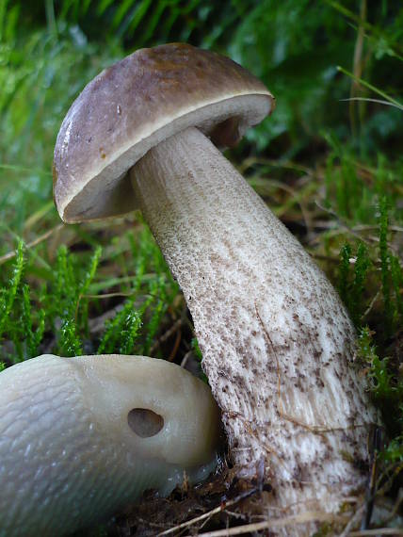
bigger (the mushroom at pixel <227, 262> or the mushroom cap at pixel <146, 121>):
the mushroom
